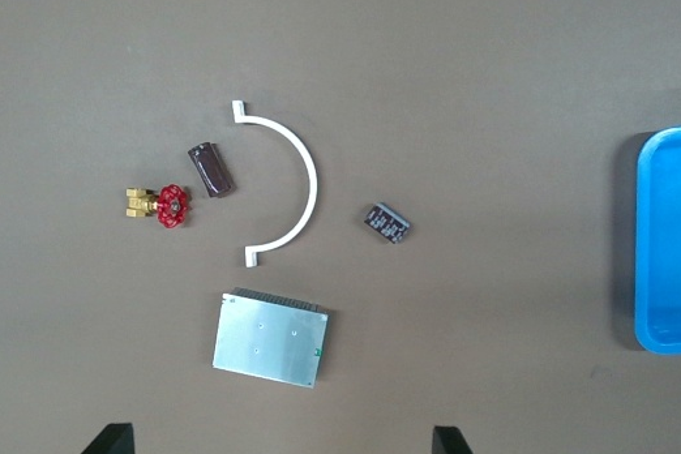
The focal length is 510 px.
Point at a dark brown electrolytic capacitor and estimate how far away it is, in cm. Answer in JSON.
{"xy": [210, 166], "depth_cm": 60.5}
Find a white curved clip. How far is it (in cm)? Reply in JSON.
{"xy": [242, 119], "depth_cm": 59.1}
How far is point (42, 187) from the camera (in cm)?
64.7
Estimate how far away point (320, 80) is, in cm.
59.6
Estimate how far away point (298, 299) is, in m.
0.650
